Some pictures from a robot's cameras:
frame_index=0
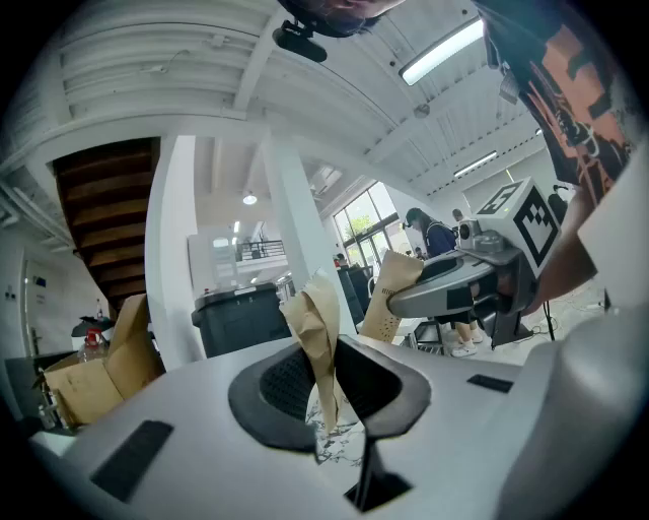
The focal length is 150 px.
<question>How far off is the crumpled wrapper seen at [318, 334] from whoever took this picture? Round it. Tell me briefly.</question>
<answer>9 cm, roughly.</answer>
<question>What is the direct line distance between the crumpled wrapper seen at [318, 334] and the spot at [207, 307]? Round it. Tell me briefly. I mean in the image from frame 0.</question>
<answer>About 92 cm, straight-line.</answer>
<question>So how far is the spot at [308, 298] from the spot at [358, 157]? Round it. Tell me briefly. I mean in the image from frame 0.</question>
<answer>Looks like 251 cm.</answer>
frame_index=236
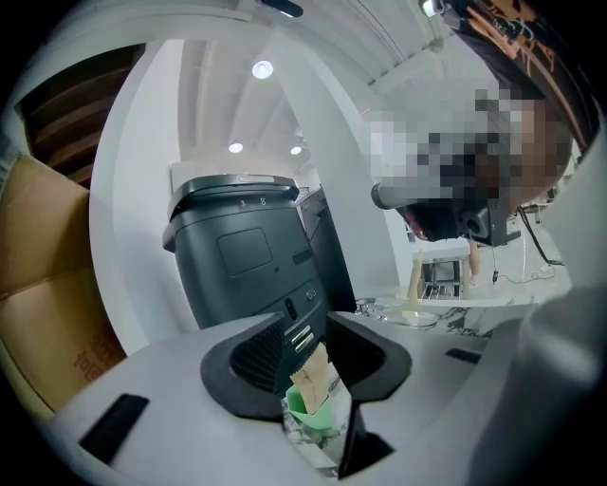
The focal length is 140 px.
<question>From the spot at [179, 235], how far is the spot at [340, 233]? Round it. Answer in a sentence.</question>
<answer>I get 62 cm.</answer>
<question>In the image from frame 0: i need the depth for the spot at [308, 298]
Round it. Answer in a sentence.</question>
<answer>Its depth is about 9 cm.</answer>
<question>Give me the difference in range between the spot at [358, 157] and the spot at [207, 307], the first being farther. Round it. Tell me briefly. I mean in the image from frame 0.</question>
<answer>Just about 131 cm.</answer>
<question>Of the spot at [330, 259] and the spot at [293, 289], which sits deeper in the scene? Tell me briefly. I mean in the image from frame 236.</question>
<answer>the spot at [330, 259]</answer>
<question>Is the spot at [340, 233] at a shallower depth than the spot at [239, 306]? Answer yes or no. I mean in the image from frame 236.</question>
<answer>no</answer>
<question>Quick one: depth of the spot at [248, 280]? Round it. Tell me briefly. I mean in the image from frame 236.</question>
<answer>Looks like 42 cm.</answer>
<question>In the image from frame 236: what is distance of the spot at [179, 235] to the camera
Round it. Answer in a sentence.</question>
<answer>It's roughly 35 cm from the lens.</answer>
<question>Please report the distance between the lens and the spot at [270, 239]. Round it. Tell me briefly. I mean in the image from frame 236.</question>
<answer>Approximately 50 cm.</answer>
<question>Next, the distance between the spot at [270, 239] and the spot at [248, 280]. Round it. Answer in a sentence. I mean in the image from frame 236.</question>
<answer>They're about 16 cm apart.</answer>
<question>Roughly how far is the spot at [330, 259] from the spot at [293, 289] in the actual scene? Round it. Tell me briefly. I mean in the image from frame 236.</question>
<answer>approx 44 cm</answer>
